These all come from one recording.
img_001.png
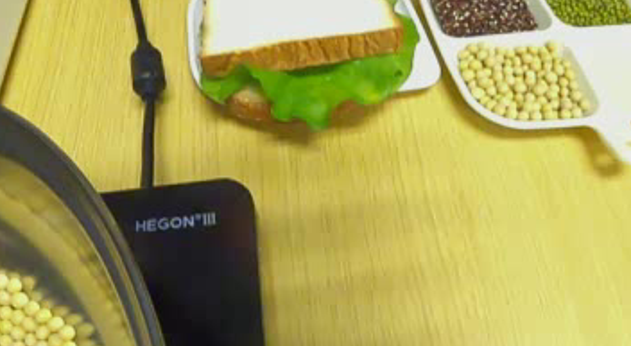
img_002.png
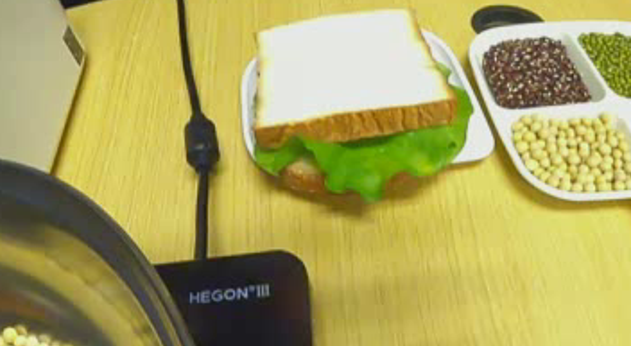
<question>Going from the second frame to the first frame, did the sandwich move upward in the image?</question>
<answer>Yes.</answer>
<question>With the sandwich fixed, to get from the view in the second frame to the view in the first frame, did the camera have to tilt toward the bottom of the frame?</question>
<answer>Yes.</answer>
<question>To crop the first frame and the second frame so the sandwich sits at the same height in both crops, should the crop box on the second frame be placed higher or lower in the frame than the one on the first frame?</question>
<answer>Lower.</answer>
